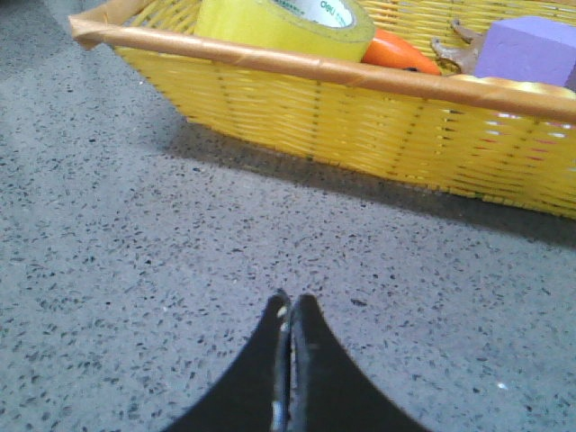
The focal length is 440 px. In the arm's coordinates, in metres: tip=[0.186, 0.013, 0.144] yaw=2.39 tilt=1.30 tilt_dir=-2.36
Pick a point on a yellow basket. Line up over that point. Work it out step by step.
Yellow basket: at (492, 143)
Going straight down, the gripper lands at: (280, 408)
Error right in the image ≈ 0.090 m
Error up in the image ≈ 0.097 m
Image right, in the arm's axes = (cos(yaw), sin(yaw)) = (cos(2.39), sin(2.39)) = (-0.731, 0.683)
Image up, in the arm's axes = (-sin(yaw), cos(yaw)) = (-0.683, -0.731)
Move = error right × image right + error up × image up = 0.090 × (-0.731, 0.683) + 0.097 × (-0.683, -0.731) = (-0.132, -0.009) m
Goal = tip + move = (0.186, 0.013) + (-0.132, -0.009) = (0.054, 0.004) m
Length of the move = √((-0.132)² + (-0.009)²) = 0.132 m
Lined up before the move (within 0.02 m)? 0.132 ≥ 0.02, so no
